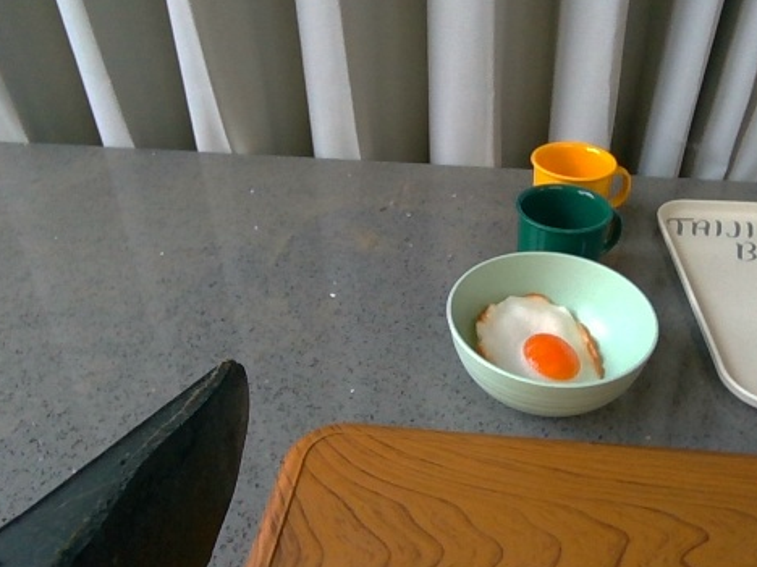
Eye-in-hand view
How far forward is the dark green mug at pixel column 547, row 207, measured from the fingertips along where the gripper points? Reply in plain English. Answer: Along the tool axis, the dark green mug at pixel column 547, row 207 sits beyond the tool tip by 39.7 centimetres.
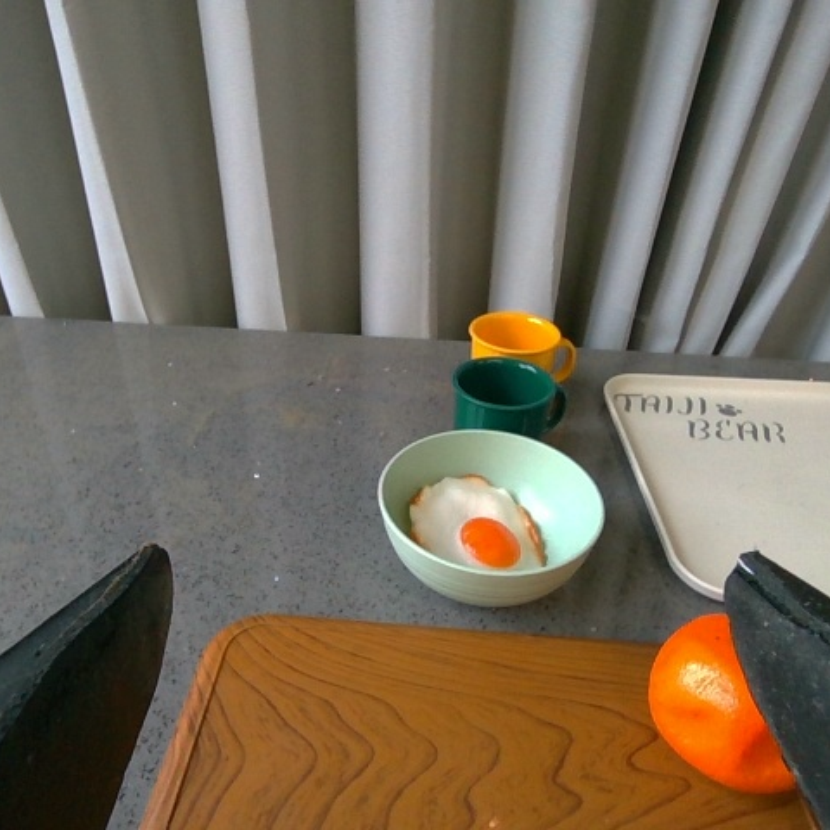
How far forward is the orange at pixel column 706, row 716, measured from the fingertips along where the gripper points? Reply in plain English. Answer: Along the tool axis, the orange at pixel column 706, row 716 sits beyond the tool tip by 10.6 centimetres.
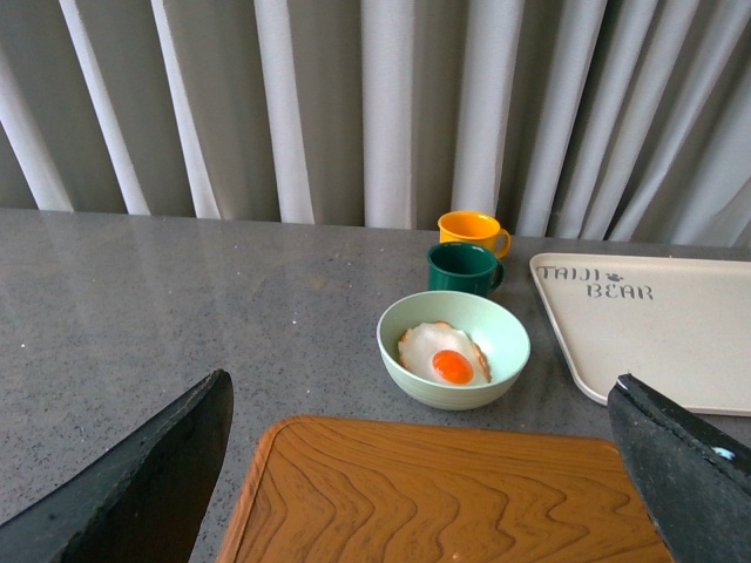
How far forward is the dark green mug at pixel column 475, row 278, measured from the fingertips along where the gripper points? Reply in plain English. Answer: Along the tool axis, the dark green mug at pixel column 475, row 278 sits beyond the tool tip by 33.3 centimetres.
